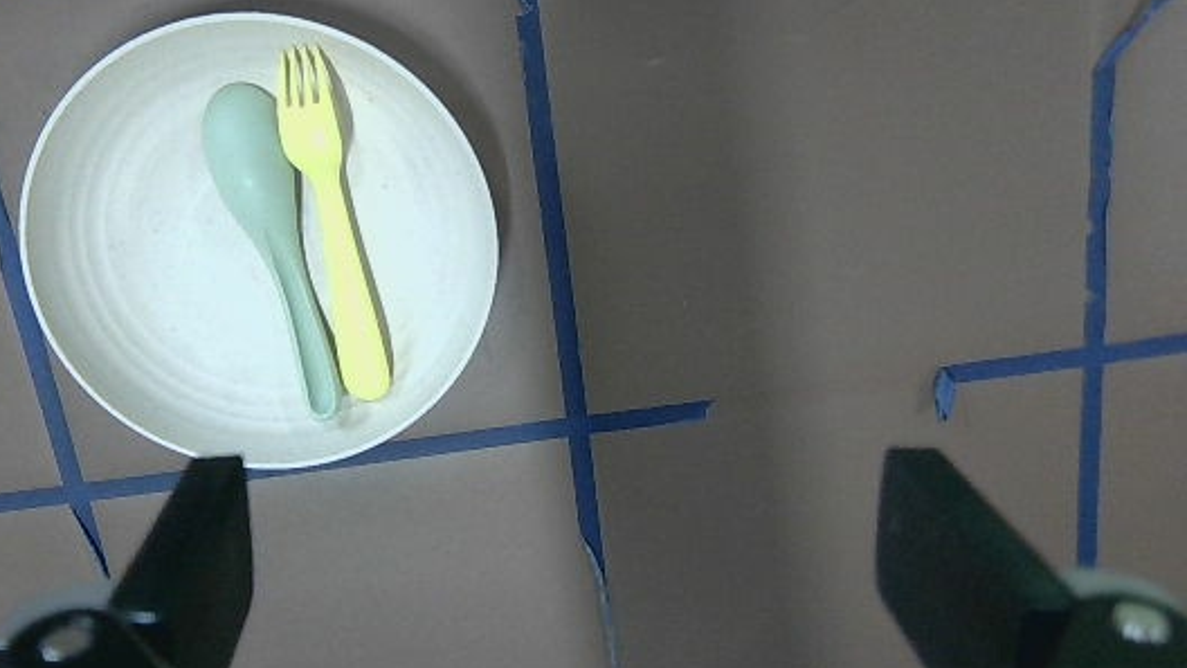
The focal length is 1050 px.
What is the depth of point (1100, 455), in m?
0.495
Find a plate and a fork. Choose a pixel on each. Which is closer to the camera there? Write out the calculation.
Plate: at (156, 298), depth: about 46.9 cm
Fork: at (311, 129), depth: about 42.6 cm
Depths: 42.6 < 46.9
Answer: fork
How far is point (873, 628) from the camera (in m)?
0.521
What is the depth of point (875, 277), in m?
0.469
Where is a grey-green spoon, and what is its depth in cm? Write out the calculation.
Location: (250, 167)
Edges: (229, 87), (317, 417)
Size in pixels = sqrt((317 - 229)^2 + (417 - 87)^2) = 342 px
Physical size: about 15.0 cm
Distance = focal length * physical size / size in pixels = 1050 * 15.0 / 342 = 46.1 cm
